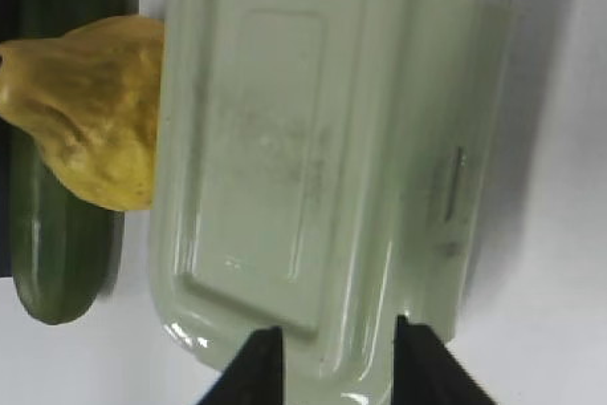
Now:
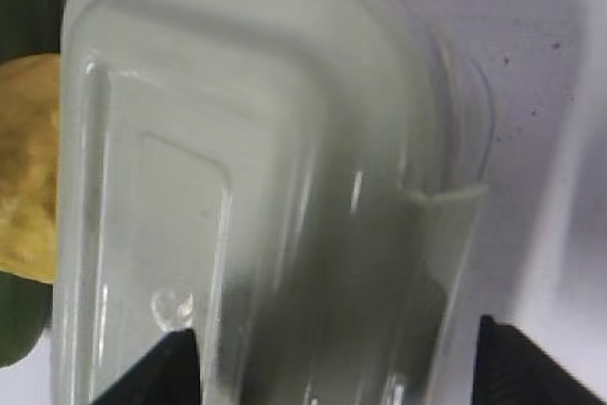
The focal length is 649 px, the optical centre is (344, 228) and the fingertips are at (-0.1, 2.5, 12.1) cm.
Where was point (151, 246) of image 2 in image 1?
[262, 98]
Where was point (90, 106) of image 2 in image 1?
out of view
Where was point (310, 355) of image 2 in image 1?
[394, 140]
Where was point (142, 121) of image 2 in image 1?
[249, 1]
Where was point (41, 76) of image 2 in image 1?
[129, 25]
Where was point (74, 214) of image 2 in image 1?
[186, 91]
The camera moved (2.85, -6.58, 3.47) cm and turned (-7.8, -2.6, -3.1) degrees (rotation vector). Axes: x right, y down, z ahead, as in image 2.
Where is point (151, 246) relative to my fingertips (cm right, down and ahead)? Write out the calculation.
Match in image 1: (262, 98)
Lens distortion: small
With the camera's turn undone = (262, 98) rotated by (7.8, 2.6, 3.1) degrees = (299, 0)
Shift in y = 0 - 246 = -246 px
Pixels from centre = 0 - 228 = -228 px
Depth = (focal length * move down - pixels from centre * move ahead) / shift = (649 * (-6.58) - (-228) * 3.47) / (-246) = (-4270.42 - (-791.16)) / (-246) = -3479.26 / (-246) = 14.1 cm
Right of the camera = (x - centre x) * depth / focal length = (151 - 344) * 14.1 / 649 = -4.2 cm
Down from the camera = (y - centre y) * depth / focal length = (246 - 228) * 14.1 / 649 = 0.4 cm
From the fingertips = (right, down, depth) - fingertips = (-4.2, 0.4, 14.1) - (-0.1, 2.5, 12.1) = (-4.1, -2.1, 2.0) cm
If I closed now, would that point be between the fingertips? no
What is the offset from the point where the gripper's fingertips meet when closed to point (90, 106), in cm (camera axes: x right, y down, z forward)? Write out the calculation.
Match in image 1: out of view, so can't triangulate
Estimated depth ≈ 14.2 cm
Right of the camera = (x - centre x) * depth / focal length = (90 - 344) * 14.2 / 649 = -5.6 cm
Down from the camera = (y - centre y) * depth / focal length = (106 - 228) * 14.2 / 649 = -2.7 cm
From the fingertips = (right, down, depth) - fingertips = (-5.6, -2.7, 14.2) - (-0.1, 2.5, 12.1) = (-5.5, -5.2, 2.1) cm
If I closed now, would that point be between the fingertips? no
